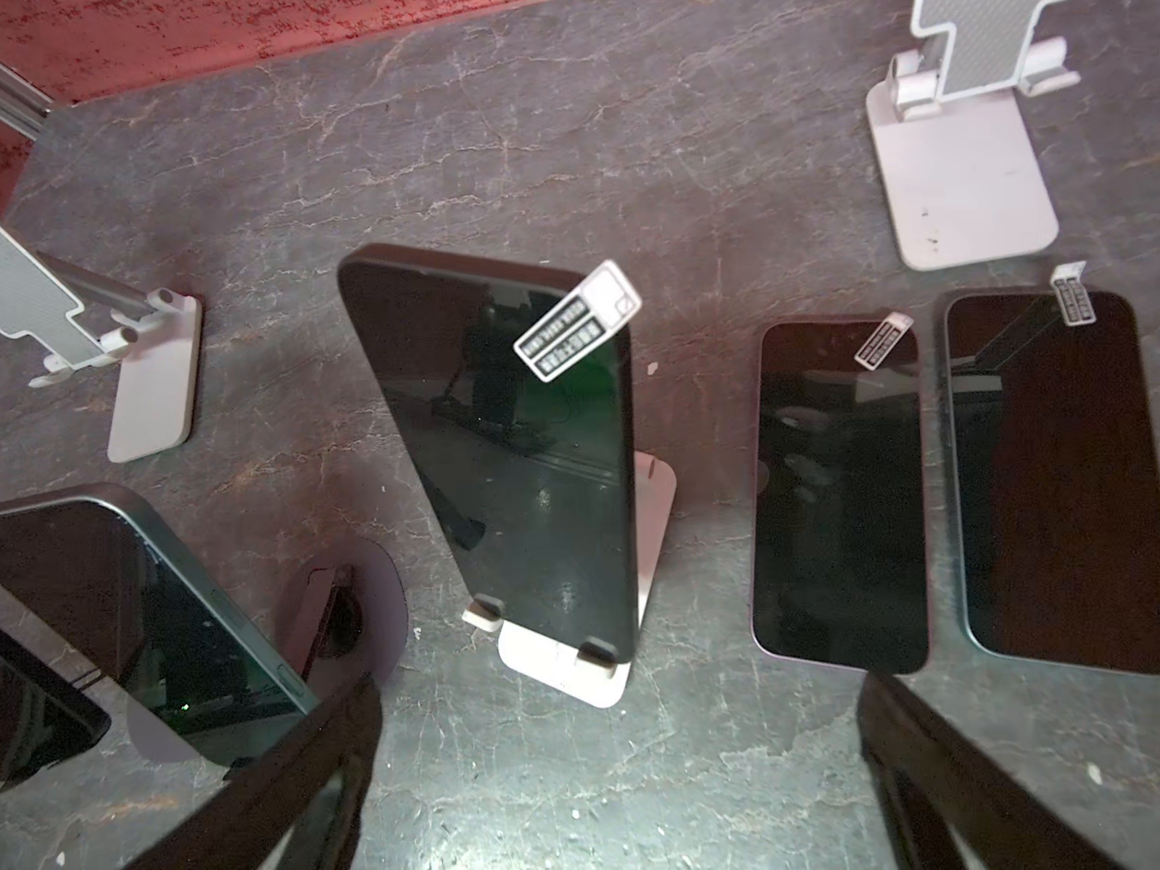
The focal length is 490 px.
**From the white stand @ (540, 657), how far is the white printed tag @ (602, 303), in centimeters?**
19.4 centimeters

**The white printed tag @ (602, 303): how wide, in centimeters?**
1.0 centimeters

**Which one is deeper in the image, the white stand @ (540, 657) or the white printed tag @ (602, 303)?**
The white stand

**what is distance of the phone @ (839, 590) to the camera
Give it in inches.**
8.3 inches

